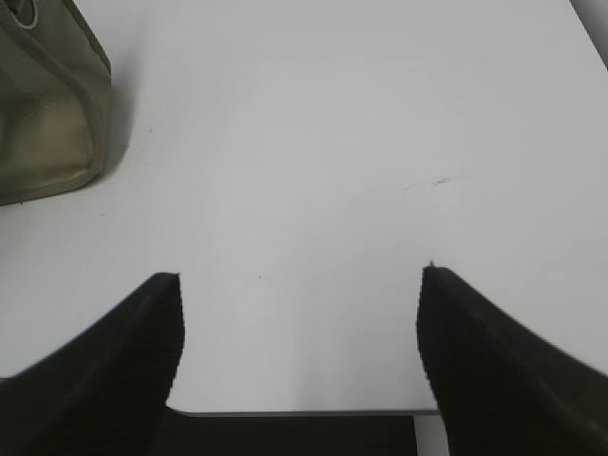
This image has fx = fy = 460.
> Give the lateral move that would center the gripper on the bag @ [55, 80].
7.2 inches to the left.
> How far must the jaws travel forward to reach the level of the bag @ [55, 80]?
10.7 inches.
> To aim straight at the bag @ [55, 80], how far up or down in the gripper's own frame should the gripper travel?
0.6 inches up.
